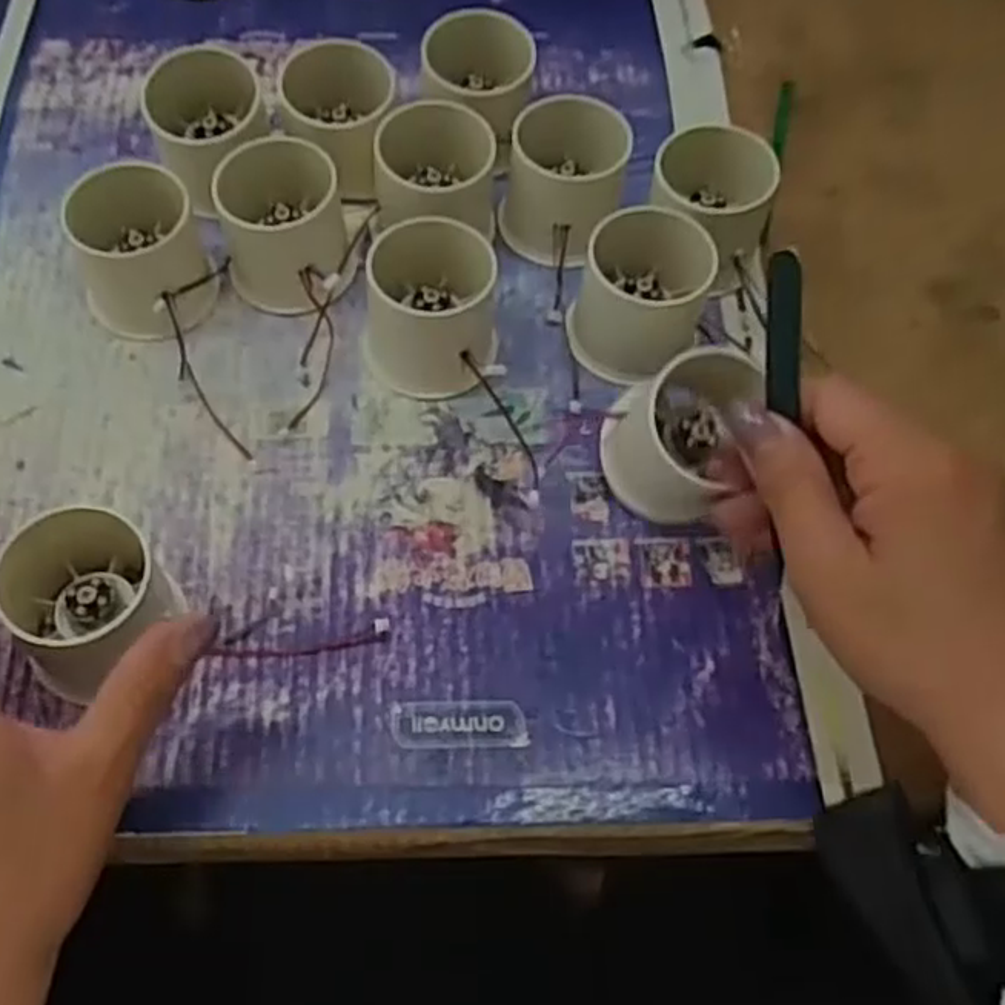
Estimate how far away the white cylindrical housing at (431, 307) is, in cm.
41.1
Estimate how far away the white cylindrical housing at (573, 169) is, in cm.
43.5
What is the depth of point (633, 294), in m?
0.391
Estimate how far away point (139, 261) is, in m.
0.394
